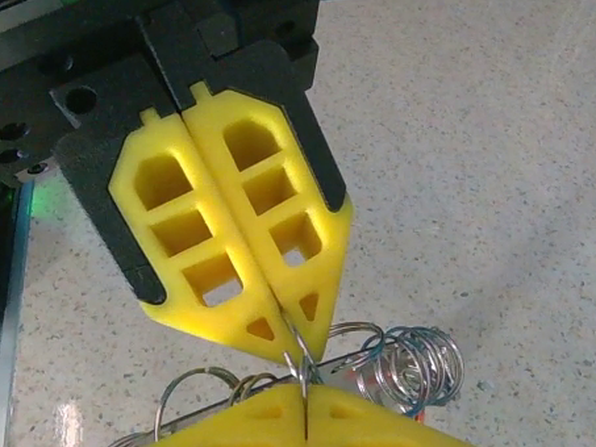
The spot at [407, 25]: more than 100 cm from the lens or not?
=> nope
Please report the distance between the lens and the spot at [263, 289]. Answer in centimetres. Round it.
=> 11 cm
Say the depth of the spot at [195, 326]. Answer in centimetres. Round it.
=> 11 cm
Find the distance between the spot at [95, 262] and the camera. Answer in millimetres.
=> 368 mm
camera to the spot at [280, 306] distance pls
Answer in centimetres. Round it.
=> 11 cm
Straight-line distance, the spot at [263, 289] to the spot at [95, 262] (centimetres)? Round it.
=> 29 cm
